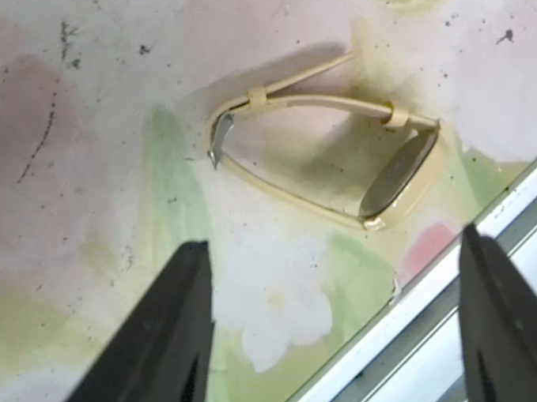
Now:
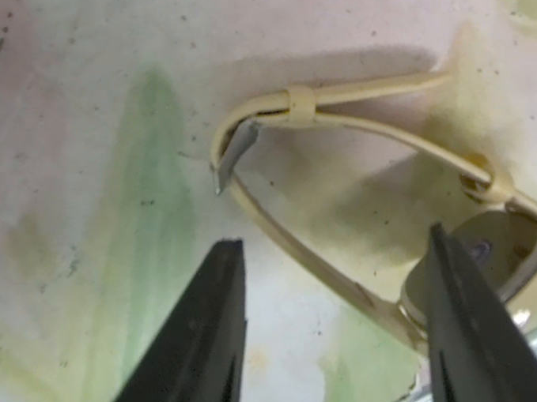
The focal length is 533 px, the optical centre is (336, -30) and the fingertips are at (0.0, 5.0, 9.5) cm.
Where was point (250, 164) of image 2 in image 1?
[235, 148]
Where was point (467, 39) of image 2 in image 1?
[362, 27]
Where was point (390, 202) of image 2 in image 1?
[340, 155]
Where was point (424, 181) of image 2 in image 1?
[360, 133]
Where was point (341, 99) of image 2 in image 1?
[282, 85]
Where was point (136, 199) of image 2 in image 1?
[164, 200]
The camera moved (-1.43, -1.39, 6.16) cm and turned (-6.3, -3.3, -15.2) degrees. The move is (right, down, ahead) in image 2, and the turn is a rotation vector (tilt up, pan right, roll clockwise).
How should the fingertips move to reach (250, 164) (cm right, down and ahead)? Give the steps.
Match in image 1: (235, 148)
Lens distortion: small
Corrected for the turn = (235, 148) rotated by (6.3, 3.3, 15.2) degrees = (235, 57)
Shift in y = 57 - 164 = -107 px
Pixels from centre = 57 - (-30) = 87 px
Depth = (focal length * move down - pixels from centre * move ahead) / shift = (533 * (-1.39) - 87 * 6.16) / (-107) = (-740.87 - 535.92) / (-107) = -1276.79 / (-107) = 11.9 cm
Right of the camera ~ -1.9 cm
Down from the camera ~ 4.1 cm
From the fingertips = (right, down, depth) - fingertips = (-1.9, 4.1, 11.9) - (0.0, 5.0, 9.5) = (-1.9, -0.9, 2.4) cm
Between the fingers? no
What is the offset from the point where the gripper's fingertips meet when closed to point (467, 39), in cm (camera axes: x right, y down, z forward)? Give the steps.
Match in image 1: (362, 27)
Lens distortion: small
Corrected for the turn = (362, 27) rotated by (6.3, 3.3, 15.2) degrees = (384, -22)
Shift in x = 384 - 467 = -83 px
Pixels from centre = 384 - 336 = 48 px
Depth = (focal length * move right - pixels from centre * move ahead) / shift = (533 * (-1.43) - 48 * 6.16) / (-83) = (-762.19 - 295.68) / (-83) = -1057.87 / (-83) = 12.7 cm
Right of the camera ~ 3.2 cm
Down from the camera ~ 1.5 cm
From the fingertips = (right, down, depth) - fingertips = (3.2, 1.5, 12.7) - (0.0, 5.0, 9.5) = (3.2, -3.5, 3.2) cm
Between the fingers? no
